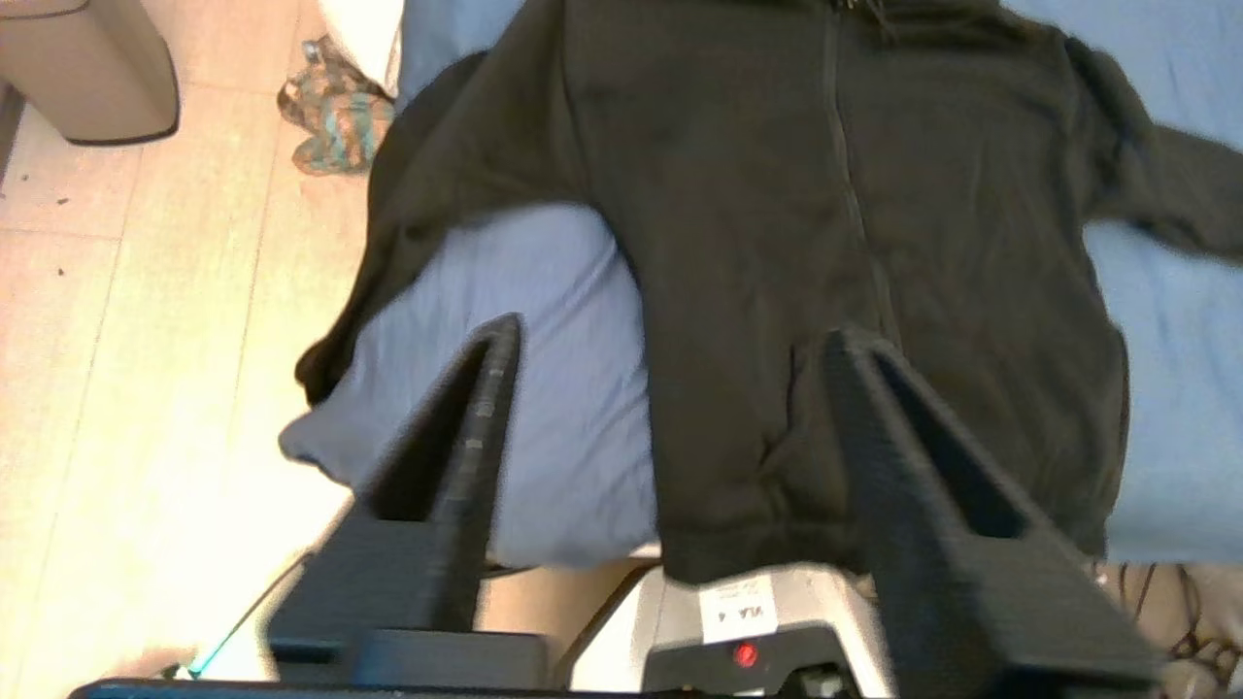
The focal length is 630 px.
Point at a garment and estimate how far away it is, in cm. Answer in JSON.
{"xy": [843, 166], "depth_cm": 54.1}
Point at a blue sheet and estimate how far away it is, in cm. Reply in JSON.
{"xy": [571, 520], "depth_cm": 49.1}
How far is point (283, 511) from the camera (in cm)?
98.2
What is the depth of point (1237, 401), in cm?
58.1
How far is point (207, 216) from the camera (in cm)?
110.3
